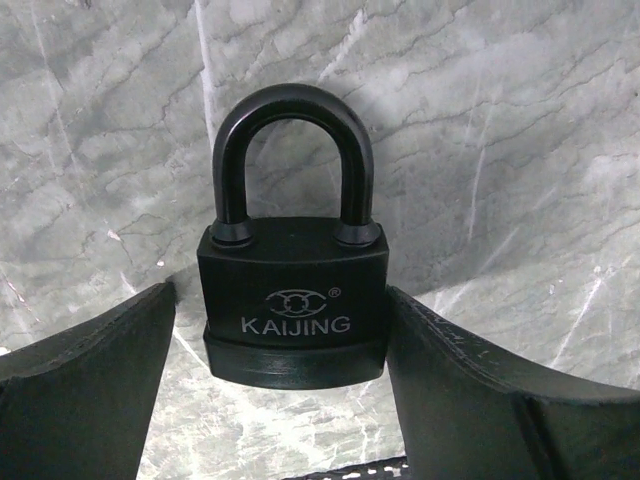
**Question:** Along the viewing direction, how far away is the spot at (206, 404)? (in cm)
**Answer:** 18.6 cm

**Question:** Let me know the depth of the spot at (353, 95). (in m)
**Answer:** 0.113 m

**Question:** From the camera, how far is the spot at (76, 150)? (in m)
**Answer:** 0.118 m

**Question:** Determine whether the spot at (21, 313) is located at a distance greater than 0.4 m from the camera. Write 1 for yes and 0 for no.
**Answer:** 0

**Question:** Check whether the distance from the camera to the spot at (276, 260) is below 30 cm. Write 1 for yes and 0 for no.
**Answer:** 1

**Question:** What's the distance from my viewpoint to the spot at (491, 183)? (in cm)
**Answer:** 13.0 cm

